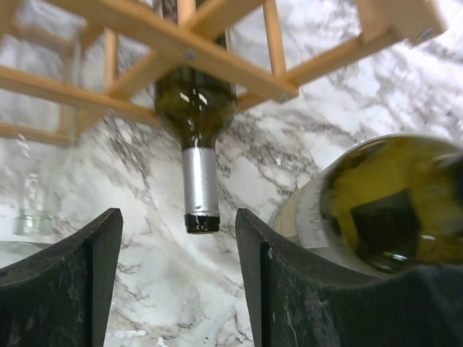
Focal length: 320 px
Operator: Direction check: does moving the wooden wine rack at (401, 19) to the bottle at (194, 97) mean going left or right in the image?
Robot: Left.
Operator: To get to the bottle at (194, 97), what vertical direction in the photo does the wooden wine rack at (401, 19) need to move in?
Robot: Down.
